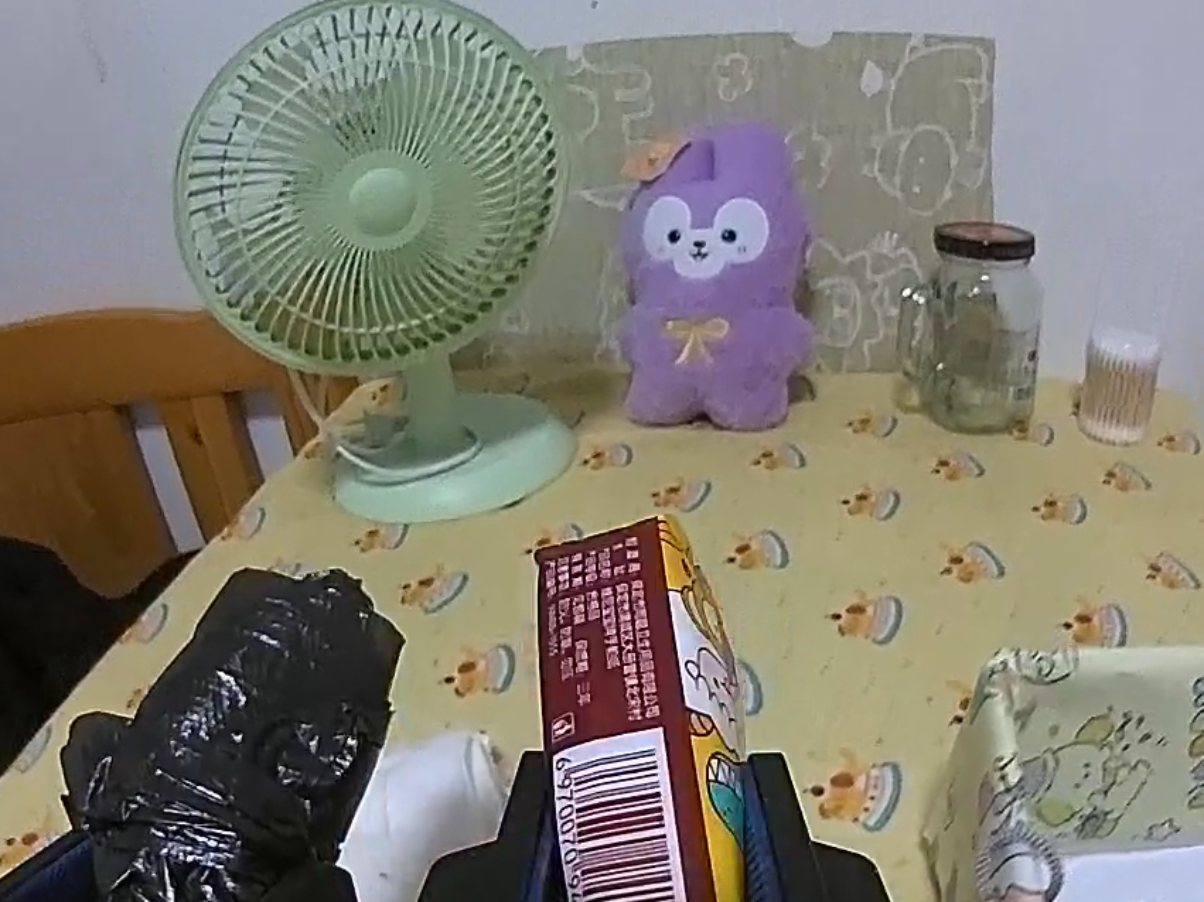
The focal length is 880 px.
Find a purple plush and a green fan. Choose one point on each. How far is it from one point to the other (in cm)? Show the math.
Purple plush: pixel (713, 232), depth ≈ 57.6 cm
Green fan: pixel (368, 168), depth ≈ 38.8 cm
Gap in the image plane ≈ 18.8 cm
Depth gap = 57.6 − 38.8 = 18.8 cm
Total distance = √(gap in the image plane² + depth gap²) = √(18.8² + 18.8²) = 26.6 cm
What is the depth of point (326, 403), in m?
0.75
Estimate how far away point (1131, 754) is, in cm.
24.0
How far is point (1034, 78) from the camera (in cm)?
54.1
